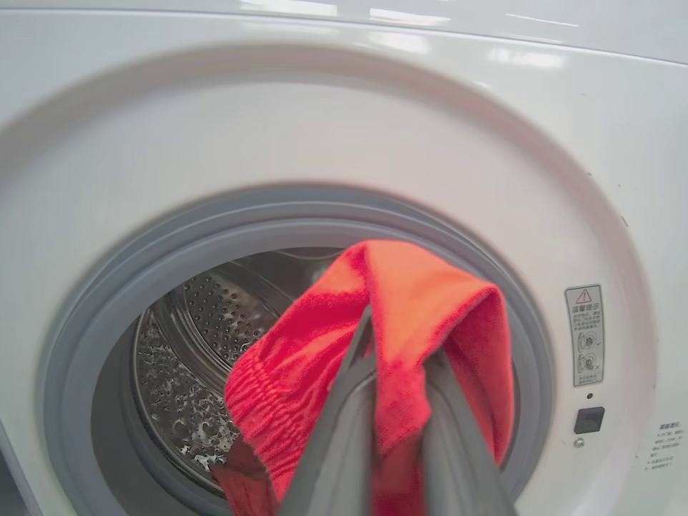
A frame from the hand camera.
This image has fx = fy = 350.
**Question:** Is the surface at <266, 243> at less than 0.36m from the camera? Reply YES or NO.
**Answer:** YES

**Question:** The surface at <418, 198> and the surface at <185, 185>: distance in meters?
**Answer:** 0.112

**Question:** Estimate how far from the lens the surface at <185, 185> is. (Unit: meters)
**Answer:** 0.173

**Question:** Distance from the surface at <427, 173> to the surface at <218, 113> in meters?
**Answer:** 0.102

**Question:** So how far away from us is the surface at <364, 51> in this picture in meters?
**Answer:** 0.154

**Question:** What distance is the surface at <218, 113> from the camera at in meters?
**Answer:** 0.163

